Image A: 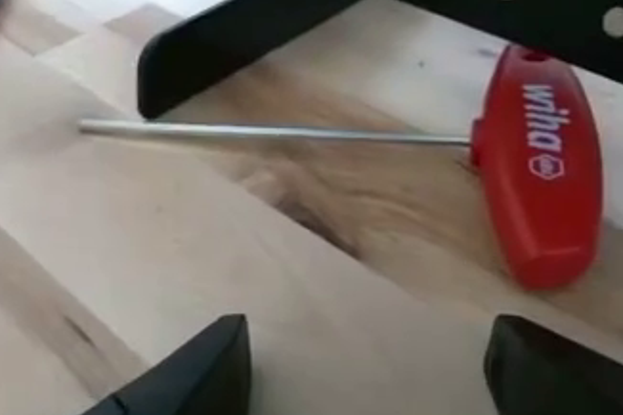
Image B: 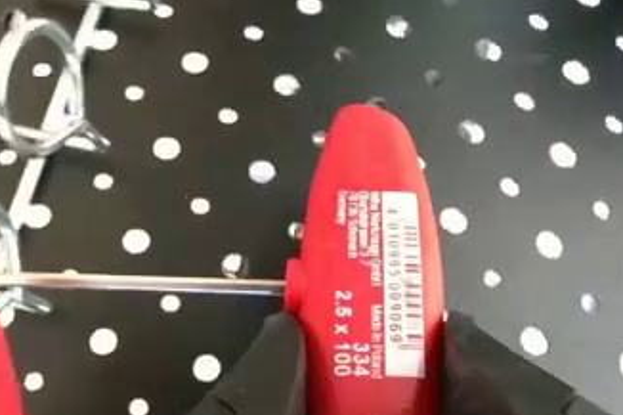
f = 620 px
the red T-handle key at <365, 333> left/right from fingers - Left 3 mm.
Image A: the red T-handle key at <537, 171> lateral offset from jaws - Right 29 mm.
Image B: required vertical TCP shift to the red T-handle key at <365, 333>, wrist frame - Up 8 mm.
